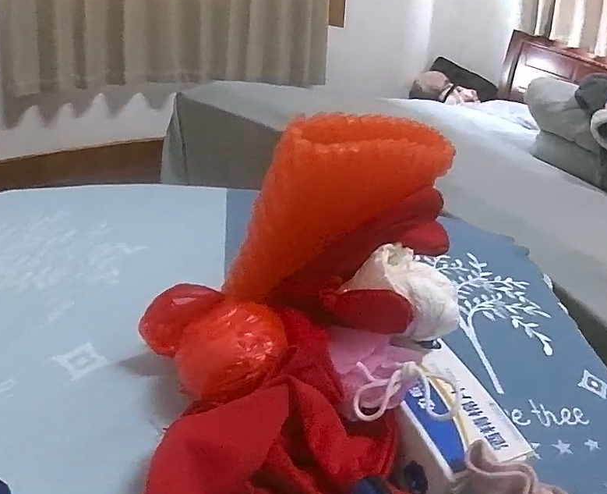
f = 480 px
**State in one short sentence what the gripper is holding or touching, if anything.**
No gripper can be clearly made out, so I can't tell whether it is holding anything.

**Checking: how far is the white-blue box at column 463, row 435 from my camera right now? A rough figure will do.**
0.2 m

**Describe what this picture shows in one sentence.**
A pile of red, orange, pink and white items sits with a white and blue box on a blue surface printed with a white tree, with a bed-like area and curtains in the background.

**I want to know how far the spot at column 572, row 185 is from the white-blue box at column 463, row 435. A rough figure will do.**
1.4 m

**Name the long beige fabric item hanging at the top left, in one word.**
Curtain

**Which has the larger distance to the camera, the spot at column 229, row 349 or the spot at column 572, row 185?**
The spot at column 572, row 185

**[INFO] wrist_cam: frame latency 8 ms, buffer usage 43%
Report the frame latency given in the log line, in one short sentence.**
The frame latency is 8 ms.

